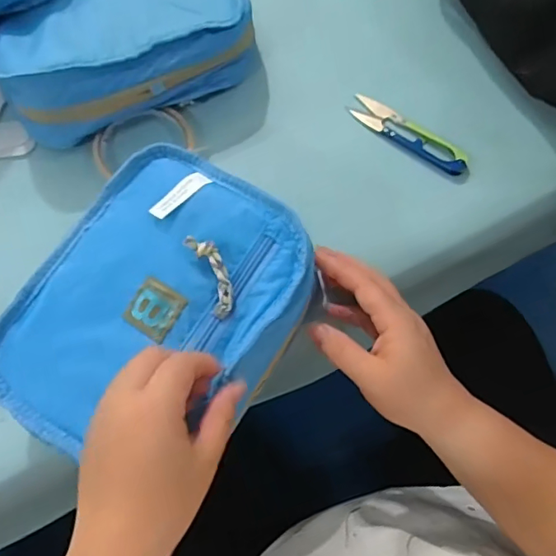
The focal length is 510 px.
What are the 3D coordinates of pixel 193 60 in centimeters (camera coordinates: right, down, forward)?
(-7.0, -18.2, 43.5)

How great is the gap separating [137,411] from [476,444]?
219mm

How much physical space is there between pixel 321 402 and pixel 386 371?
0.800 feet

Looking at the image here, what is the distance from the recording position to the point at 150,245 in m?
0.37

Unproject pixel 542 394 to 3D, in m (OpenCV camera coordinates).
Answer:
(0.343, 0.152, 0.646)

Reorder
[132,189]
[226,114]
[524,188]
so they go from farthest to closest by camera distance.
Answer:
[226,114] → [524,188] → [132,189]

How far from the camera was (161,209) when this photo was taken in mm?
368

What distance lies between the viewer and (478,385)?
2.241 ft

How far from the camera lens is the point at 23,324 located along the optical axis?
0.37 m

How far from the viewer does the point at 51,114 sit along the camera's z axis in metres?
0.45

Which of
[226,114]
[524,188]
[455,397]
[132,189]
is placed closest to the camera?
[455,397]

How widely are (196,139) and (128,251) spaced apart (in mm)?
146

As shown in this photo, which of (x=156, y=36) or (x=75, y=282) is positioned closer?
(x=75, y=282)

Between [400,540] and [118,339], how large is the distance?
0.812ft

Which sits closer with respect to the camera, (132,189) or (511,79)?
(132,189)

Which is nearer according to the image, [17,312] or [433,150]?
[17,312]

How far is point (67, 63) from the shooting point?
16.63 inches

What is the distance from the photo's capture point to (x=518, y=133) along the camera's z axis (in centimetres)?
43.8

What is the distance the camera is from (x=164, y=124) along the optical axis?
0.48 meters

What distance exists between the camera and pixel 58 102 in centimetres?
43.8

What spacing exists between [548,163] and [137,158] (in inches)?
13.38

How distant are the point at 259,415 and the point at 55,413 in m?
0.26

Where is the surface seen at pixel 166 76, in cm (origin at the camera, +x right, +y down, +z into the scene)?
(-9.3, -17.0, 43.9)
